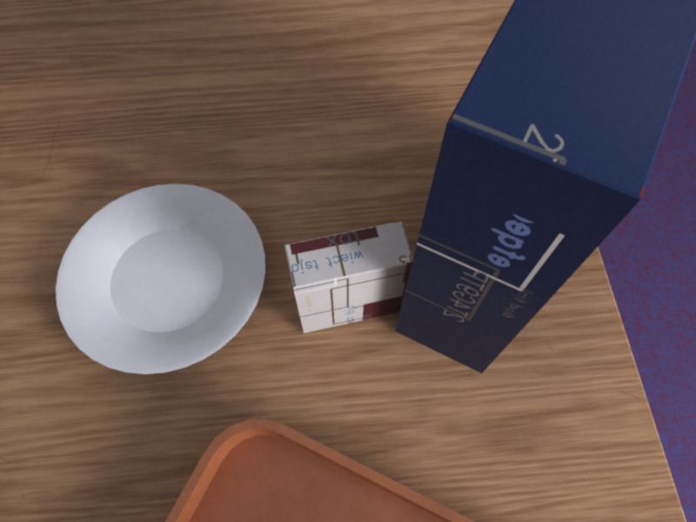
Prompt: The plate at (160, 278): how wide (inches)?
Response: 5.5 in

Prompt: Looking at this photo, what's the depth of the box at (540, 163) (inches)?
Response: 6.8 in

